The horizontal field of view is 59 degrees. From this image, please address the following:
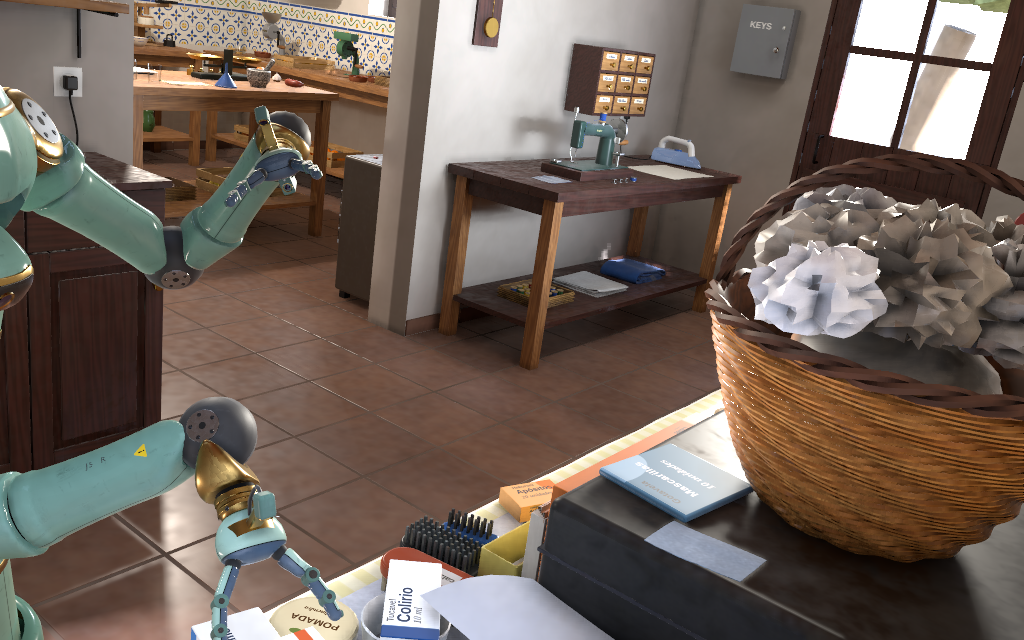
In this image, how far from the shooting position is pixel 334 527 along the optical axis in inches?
100.17

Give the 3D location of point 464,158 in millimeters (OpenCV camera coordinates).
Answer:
(-211, -716, 4048)

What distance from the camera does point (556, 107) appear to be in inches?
175.80

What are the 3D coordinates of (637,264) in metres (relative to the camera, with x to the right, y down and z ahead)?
(0.676, -0.299, 4.917)

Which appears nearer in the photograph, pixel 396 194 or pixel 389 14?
pixel 396 194

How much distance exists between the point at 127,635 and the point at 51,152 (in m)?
1.372

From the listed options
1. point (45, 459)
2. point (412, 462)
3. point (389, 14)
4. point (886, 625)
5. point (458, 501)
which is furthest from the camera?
point (389, 14)

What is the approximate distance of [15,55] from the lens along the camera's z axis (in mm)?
2484

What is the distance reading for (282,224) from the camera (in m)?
5.730

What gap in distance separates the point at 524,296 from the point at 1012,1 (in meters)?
2.681

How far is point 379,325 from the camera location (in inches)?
164.53

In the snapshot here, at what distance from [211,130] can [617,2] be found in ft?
13.051

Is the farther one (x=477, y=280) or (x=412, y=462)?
(x=477, y=280)

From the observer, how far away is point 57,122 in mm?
2624

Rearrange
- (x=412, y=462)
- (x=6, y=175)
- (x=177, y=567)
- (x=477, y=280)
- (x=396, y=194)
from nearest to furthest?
1. (x=6, y=175)
2. (x=177, y=567)
3. (x=412, y=462)
4. (x=396, y=194)
5. (x=477, y=280)

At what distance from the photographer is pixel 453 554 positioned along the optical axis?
97.8 centimetres

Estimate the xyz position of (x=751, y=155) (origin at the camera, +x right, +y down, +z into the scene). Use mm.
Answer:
(1361, -935, 5187)

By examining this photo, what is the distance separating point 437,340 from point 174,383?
120.5cm

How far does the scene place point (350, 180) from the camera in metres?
4.290

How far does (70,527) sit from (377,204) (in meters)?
3.521

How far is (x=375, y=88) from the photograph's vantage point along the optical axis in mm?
6022

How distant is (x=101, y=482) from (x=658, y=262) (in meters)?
4.695

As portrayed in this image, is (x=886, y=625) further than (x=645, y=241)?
No
